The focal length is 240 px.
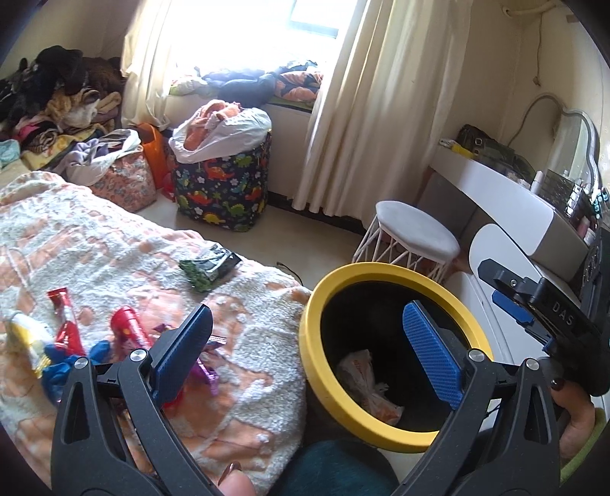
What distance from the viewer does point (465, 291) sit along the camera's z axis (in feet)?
2.01

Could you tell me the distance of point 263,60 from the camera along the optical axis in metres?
1.23

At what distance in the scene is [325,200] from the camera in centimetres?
130.8

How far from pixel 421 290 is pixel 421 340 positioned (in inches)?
11.05

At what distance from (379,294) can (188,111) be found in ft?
5.27

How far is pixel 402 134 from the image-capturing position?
3.333ft

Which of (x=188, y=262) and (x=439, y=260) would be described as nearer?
(x=188, y=262)

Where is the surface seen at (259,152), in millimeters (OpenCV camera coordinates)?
(-212, -425, 1027)

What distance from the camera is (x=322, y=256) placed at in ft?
4.01

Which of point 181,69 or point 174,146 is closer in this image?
point 174,146

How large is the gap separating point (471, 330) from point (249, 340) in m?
0.30

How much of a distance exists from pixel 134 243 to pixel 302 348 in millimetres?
246

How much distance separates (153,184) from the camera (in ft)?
3.98

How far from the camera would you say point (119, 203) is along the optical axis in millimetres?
959

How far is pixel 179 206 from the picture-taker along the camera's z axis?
1153mm

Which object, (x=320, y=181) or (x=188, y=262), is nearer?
(x=188, y=262)

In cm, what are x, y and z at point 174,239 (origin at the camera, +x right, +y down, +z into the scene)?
(-18.4, -0.5, 29.7)
